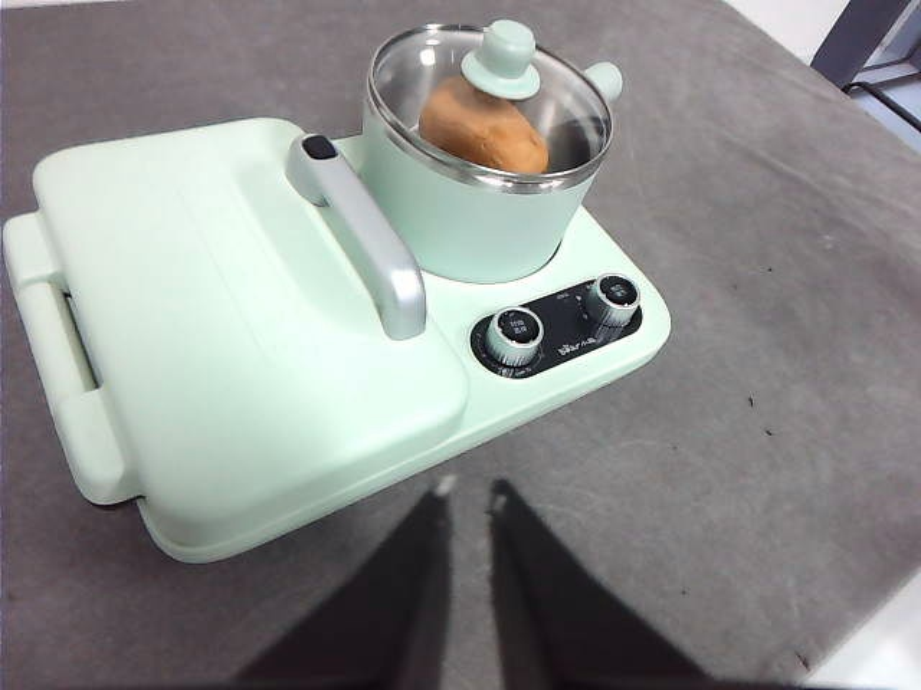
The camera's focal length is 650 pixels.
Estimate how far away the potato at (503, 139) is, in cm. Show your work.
True span ≈ 8.7 cm
Opposite edges: (428, 100), (547, 163)
Span in pixels = √((547 − 428)² + (163 − 100)²) = 135 px
Depth = focal length × true span ÷ span in pixels = 650 × 8.7 ÷ 135 = 41.9 cm
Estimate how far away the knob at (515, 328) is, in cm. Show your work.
True span ≈ 3.9 cm
Opposite edges: (504, 364), (523, 307)
Span in pixels = √((523 − 504)² + (364 − 307)²) = 60 px
Depth = focal length × true span ÷ span in pixels = 650 × 3.9 ÷ 60 = 42.2 cm
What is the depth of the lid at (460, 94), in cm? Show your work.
True span ≈ 15.7 cm
Opposite edges: (368, 74), (612, 128)
Span in pixels = √((612 − 368)² + (128 − 74)²) = 250 px
Depth = focal length × true span ÷ span in pixels = 650 × 15.7 ÷ 250 = 40.8 cm
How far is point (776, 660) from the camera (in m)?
0.391
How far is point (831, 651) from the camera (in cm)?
40.1
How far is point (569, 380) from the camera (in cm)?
40.7
